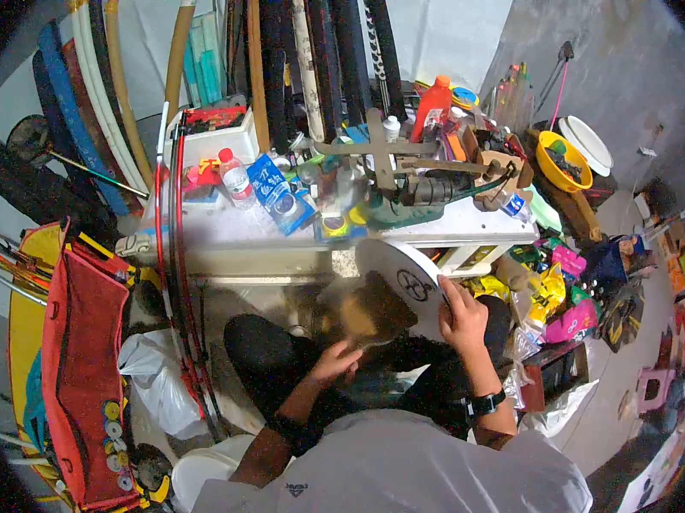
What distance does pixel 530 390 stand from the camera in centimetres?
72.4

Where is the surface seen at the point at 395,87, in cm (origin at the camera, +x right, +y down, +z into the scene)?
(16.3, -52.8, 68.0)

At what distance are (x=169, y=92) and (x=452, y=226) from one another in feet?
3.575

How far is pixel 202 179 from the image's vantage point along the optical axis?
2.200ft

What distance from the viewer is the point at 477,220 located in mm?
679

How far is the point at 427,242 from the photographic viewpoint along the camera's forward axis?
0.678m

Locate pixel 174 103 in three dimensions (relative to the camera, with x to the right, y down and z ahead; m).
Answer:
(-0.633, -0.567, 0.704)

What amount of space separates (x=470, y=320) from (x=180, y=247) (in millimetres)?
709

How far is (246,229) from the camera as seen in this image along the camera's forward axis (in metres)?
0.671

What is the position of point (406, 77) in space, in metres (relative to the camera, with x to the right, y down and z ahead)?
(0.251, -0.709, 0.838)

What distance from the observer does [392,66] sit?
0.637 metres

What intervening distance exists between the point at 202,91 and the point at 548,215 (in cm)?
138.7

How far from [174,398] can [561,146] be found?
1.735m

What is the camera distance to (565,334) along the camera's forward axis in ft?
2.668

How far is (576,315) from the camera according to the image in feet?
2.638

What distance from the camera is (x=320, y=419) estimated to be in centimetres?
40.5
